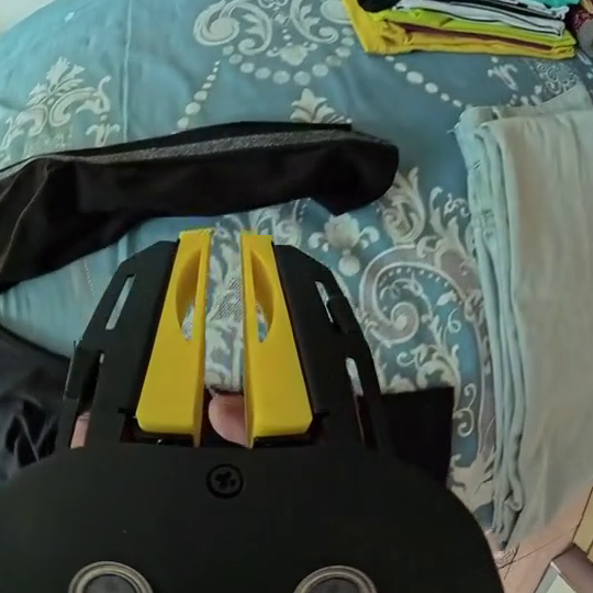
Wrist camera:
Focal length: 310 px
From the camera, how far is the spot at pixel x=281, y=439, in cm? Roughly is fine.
The camera is 7 centimetres from the spot at pixel x=281, y=439.

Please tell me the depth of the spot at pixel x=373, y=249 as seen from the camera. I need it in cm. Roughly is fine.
The camera is 30 centimetres from the spot at pixel x=373, y=249.

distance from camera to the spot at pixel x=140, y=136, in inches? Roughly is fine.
It's roughly 13 inches from the lens.

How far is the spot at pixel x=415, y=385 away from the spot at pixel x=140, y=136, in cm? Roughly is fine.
It comes to 43 centimetres.

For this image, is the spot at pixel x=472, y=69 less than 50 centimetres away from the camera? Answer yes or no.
Yes.

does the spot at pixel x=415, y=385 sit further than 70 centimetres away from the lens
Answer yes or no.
No.

